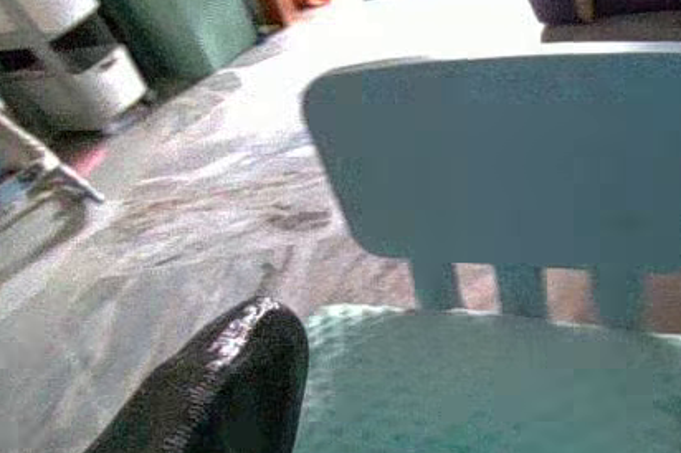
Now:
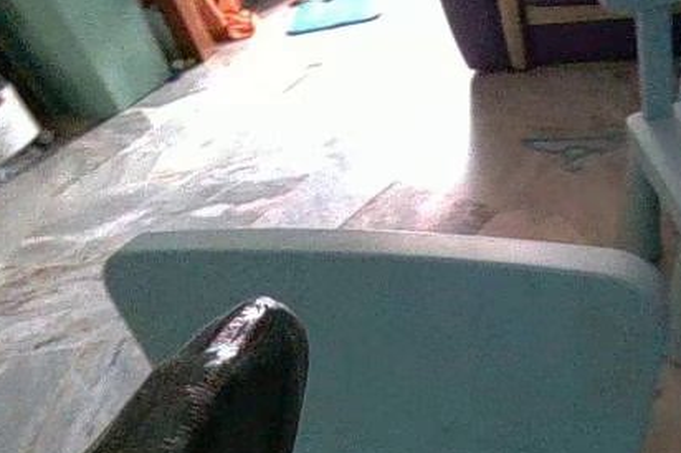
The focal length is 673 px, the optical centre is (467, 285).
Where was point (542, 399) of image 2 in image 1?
[642, 163]
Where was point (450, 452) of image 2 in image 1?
[565, 225]
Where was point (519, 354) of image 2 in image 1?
[626, 124]
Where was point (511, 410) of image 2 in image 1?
[617, 178]
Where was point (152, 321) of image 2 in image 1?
[339, 131]
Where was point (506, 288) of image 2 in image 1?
[619, 67]
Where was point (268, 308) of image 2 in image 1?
on the gripper
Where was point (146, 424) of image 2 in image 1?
on the gripper
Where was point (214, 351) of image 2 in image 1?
on the gripper
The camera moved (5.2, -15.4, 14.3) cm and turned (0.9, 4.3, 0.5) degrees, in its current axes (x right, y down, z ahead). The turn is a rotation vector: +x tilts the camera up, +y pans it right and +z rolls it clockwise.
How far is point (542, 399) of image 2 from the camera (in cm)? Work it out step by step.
Same point in image 1: (642, 163)
Lens distortion: small
Corrected for the turn = (642, 163) rotated by (-0.9, -4.3, -0.5) degrees = (588, 175)
Disparity in y = 175 - 399 = -224 px
Pixels from centre = 175 - 285 = -110 px
Depth = (focal length * move down - pixels from centre * move ahead) / disparity = (673 * (-15.4) - (-110) * 14.3) / (-224) = (-10364.2 - (-1573)) / (-224) = -8791.2 / (-224) = 39.2 cm
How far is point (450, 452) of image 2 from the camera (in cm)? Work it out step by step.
Same point in image 1: (565, 225)
Lens distortion: small
Corrected for the turn = (565, 225) rotated by (-0.9, -4.3, -0.5) degrees = (513, 235)
Disparity in y = 235 - 452 = -217 px
Pixels from centre = 235 - 285 = -50 px
Depth = (focal length * move down - pixels from centre * move ahead) / disparity = (673 * (-15.4) - (-50) * 14.3) / (-217) = (-10364.2 - (-715)) / (-217) = -9649.2 / (-217) = 44.5 cm
